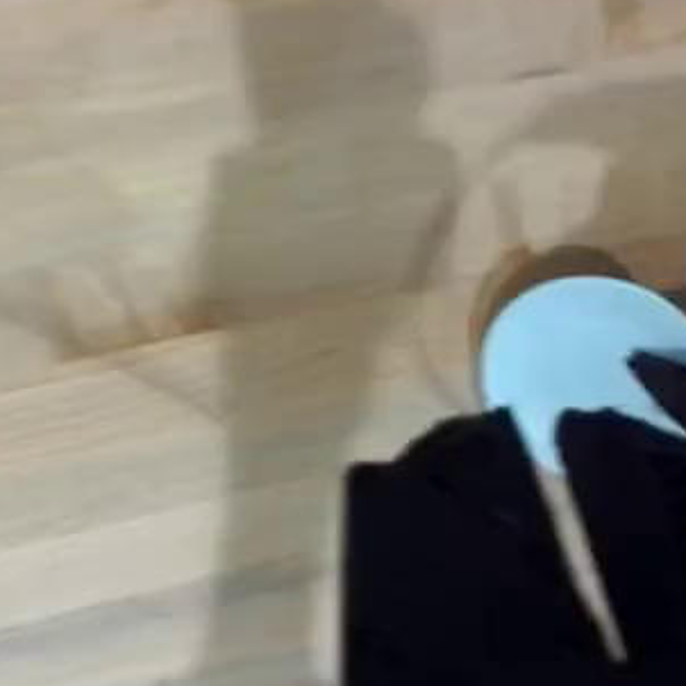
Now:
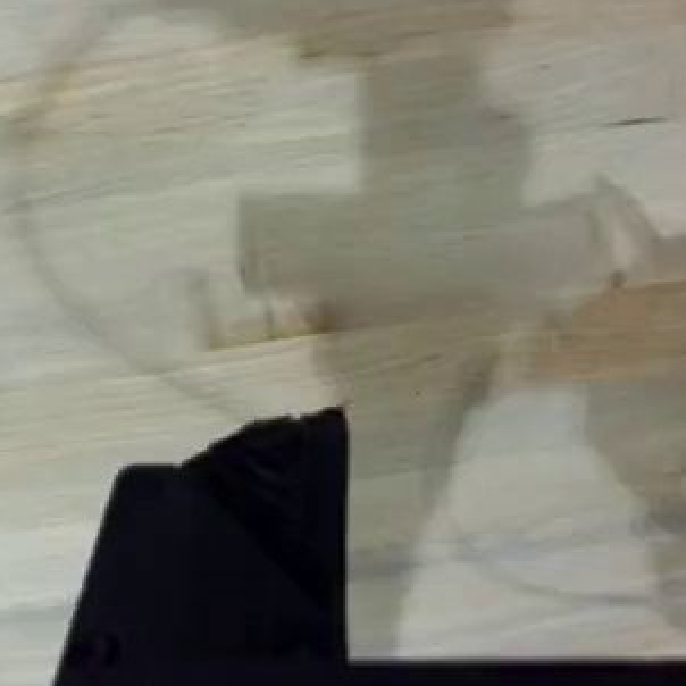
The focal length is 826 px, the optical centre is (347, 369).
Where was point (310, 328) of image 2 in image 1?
[182, 328]
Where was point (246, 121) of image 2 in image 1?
[83, 88]
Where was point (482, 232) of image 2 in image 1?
[373, 207]
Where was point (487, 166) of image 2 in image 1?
[374, 131]
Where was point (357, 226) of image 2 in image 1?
[229, 207]
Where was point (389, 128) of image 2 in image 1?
[258, 90]
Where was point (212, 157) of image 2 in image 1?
[45, 134]
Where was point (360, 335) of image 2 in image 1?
[241, 330]
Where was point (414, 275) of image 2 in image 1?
[299, 260]
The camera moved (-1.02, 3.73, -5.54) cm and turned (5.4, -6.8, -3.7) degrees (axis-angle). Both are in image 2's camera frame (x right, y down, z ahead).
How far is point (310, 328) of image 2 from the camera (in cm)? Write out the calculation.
In image 1: (182, 328)
Lens distortion: small
Without the rotation = (182, 328) rotated by (-5.4, 6.8, 3.7) degrees = (283, 399)
Disparity in y = 399 - 328 = 71 px
Pixels from centre = 399 - 369 = 30 px
Depth = (focal length · move down - pixels from centre · move ahead) / disparity = (826 · 3.73 - 30 · (-5.54)) / 71 = (3080.98 - (-166.2)) / 71 = 3247.18 / 71 = 45.7 cm
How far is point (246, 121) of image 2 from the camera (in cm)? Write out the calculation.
In image 1: (83, 88)
Lens distortion: small
Without the rotation = (83, 88) rotated by (-5.4, 6.8, 3.7) degrees = (208, 167)
Disparity in y = 167 - 121 = 46 px
Pixels from centre = 167 - 369 = -202 px
Depth = (focal length · move down - pixels from centre · move ahead) / disparity = (826 · 3.73 - (-202) · (-5.54)) / 46 = (3080.98 - 1119.08) / 46 = 1961.9 / 46 = 42.6 cm
